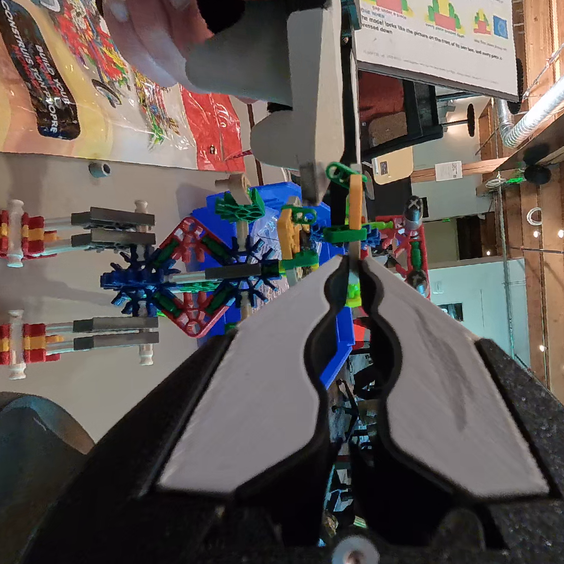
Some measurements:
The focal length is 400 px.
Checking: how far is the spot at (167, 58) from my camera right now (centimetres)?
20.4 cm.
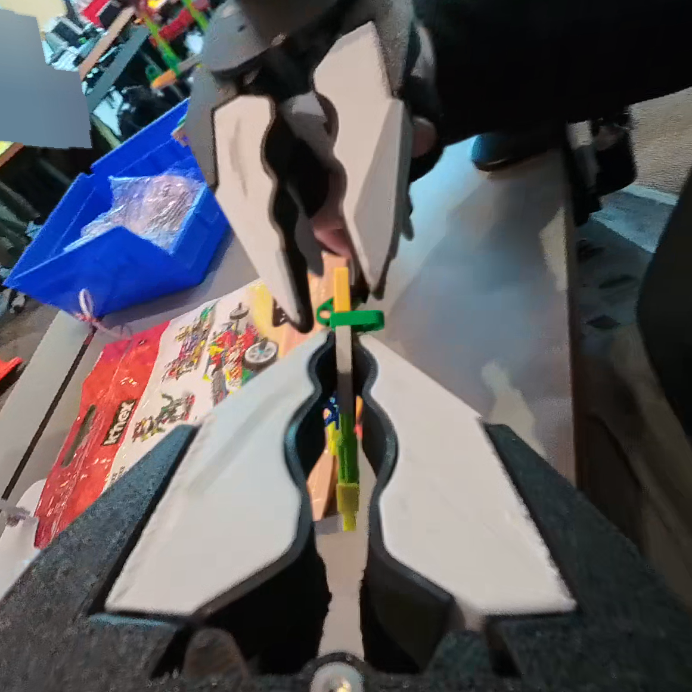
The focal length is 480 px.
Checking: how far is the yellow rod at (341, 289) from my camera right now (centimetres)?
13.0 cm.
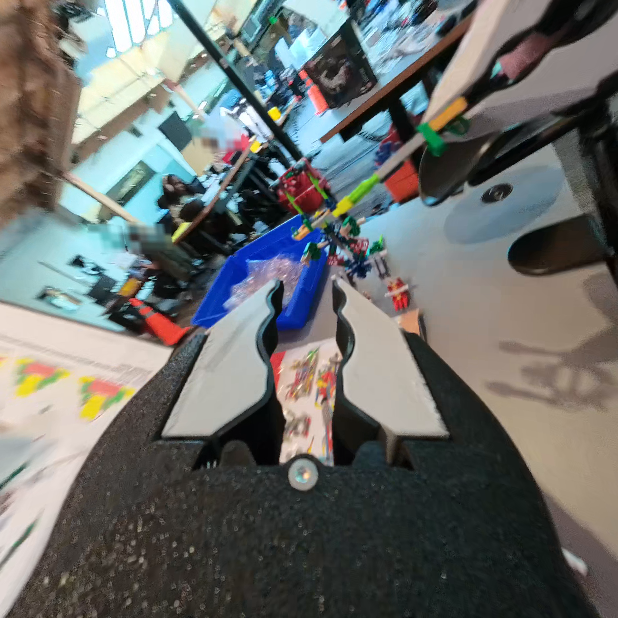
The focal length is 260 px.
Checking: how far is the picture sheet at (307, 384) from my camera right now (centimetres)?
38.2 cm.
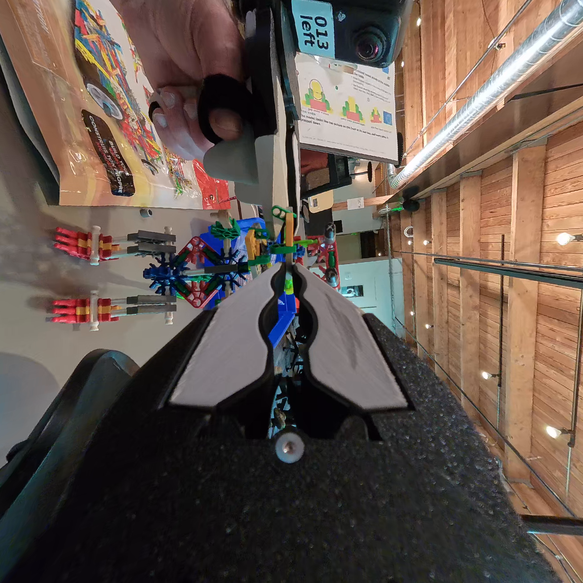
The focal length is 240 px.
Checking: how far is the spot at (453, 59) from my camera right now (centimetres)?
433.2 cm.
